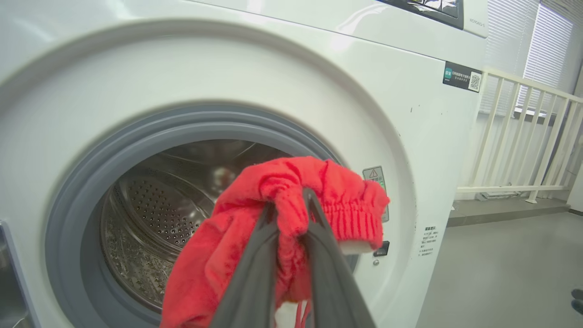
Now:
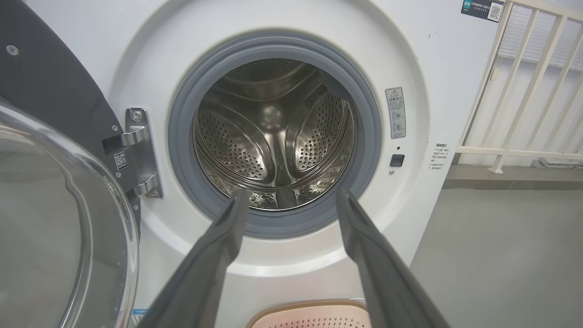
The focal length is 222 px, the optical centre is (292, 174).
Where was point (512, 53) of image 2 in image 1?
hidden
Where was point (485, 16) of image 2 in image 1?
[466, 86]
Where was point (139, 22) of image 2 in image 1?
out of view
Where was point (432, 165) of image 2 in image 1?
[422, 251]
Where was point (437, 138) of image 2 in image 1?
[426, 222]
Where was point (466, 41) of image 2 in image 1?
[449, 114]
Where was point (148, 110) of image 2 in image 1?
[8, 222]
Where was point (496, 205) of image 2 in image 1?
[456, 244]
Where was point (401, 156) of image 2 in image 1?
[386, 243]
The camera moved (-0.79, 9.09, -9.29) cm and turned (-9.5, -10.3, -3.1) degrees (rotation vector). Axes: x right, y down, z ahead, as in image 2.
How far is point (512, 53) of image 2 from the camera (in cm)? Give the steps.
Match in image 1: hidden, so can't triangulate
Depth ≈ 113.3 cm
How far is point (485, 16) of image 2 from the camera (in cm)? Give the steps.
Match in image 1: (466, 86)
Lens distortion: too large to triangulate
Depth ≈ 30.0 cm
